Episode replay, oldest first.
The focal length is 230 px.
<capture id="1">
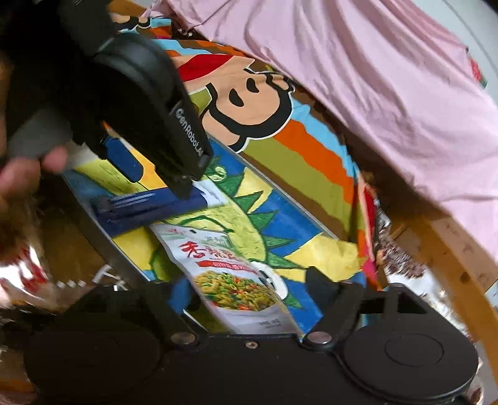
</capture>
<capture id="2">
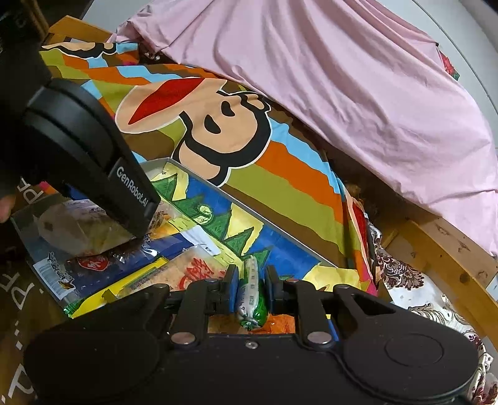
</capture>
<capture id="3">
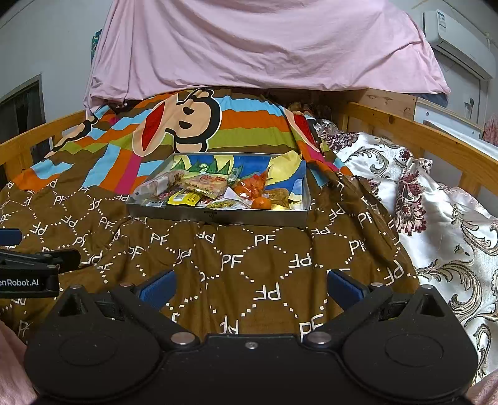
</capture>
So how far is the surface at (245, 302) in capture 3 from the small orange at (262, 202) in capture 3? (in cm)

roughly 18 centimetres

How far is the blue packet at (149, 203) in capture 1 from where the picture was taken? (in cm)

roughly 21 centimetres

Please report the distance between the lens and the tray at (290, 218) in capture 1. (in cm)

roughly 35 centimetres

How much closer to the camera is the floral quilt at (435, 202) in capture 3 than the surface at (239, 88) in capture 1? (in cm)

17 centimetres

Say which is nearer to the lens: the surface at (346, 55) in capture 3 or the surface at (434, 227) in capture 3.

the surface at (434, 227) in capture 3

